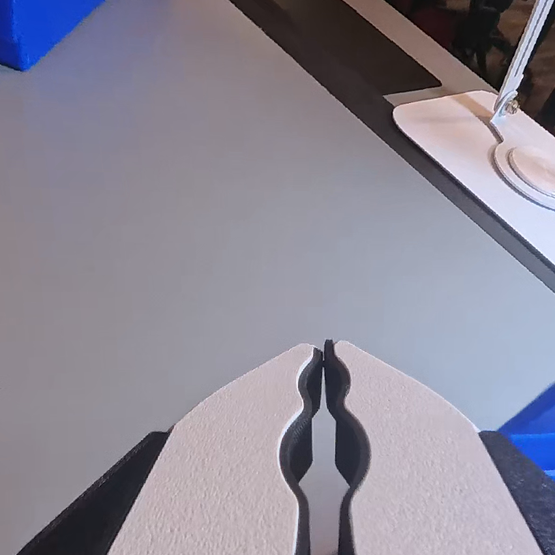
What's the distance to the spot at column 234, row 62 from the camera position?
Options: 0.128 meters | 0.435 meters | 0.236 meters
0.435 meters
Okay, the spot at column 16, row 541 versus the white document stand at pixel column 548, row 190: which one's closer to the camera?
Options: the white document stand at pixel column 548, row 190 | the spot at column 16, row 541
the spot at column 16, row 541
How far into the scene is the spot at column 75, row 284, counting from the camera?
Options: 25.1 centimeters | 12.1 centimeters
25.1 centimeters
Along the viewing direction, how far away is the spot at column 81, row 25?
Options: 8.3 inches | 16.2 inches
16.2 inches
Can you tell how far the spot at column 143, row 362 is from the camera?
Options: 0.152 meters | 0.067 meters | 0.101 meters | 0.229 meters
0.229 meters
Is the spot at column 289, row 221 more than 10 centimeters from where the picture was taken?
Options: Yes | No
Yes
